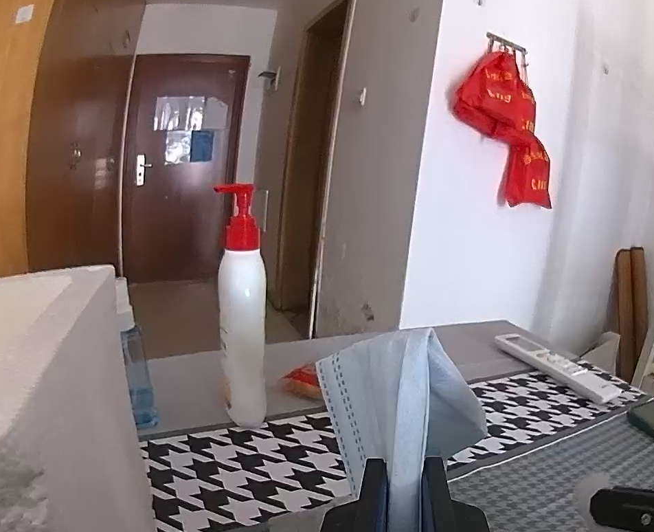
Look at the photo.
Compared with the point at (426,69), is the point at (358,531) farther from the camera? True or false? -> false
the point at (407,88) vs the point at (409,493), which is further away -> point at (407,88)
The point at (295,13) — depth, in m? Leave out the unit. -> 2.90
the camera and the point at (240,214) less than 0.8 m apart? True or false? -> true
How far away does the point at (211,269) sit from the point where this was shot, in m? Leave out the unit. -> 3.78
